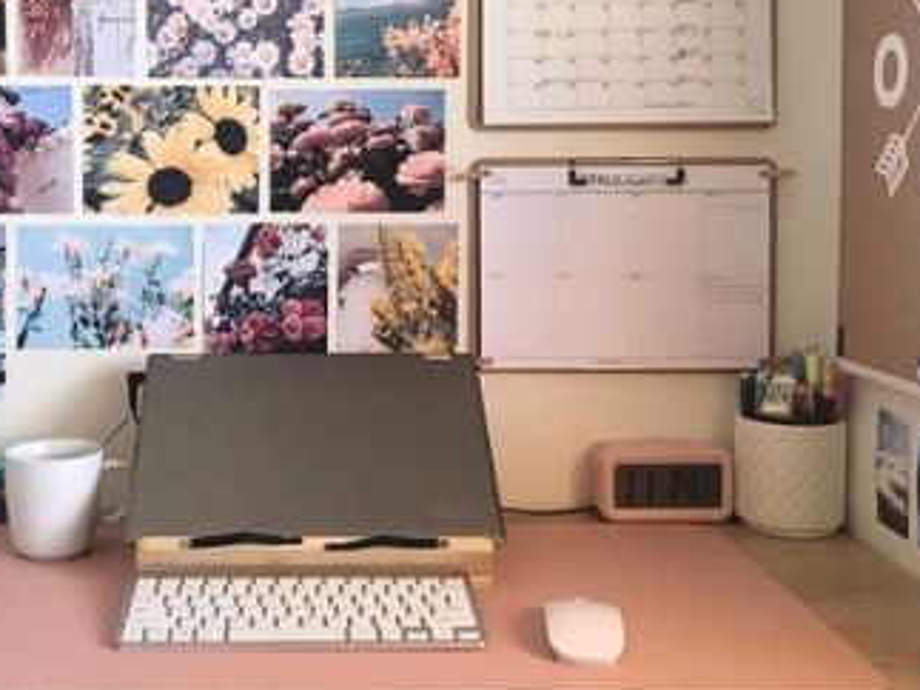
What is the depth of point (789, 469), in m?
1.484
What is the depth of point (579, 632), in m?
1.109
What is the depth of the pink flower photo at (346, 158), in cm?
158.6
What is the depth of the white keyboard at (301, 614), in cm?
119.3
